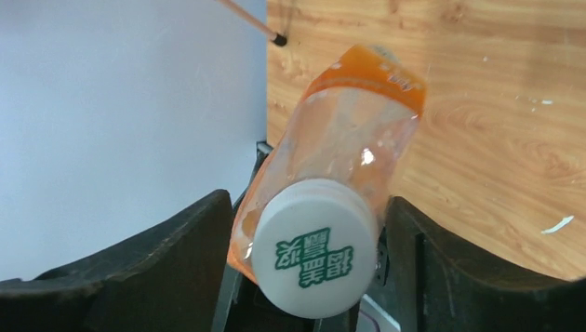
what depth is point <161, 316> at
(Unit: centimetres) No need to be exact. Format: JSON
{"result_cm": 8}
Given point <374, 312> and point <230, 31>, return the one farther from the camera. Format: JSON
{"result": "point <230, 31>"}
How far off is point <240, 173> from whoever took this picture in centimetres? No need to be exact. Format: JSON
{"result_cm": 83}
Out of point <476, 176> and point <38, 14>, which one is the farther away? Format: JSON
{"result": "point <38, 14>"}
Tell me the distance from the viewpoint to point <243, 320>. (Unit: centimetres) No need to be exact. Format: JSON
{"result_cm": 21}
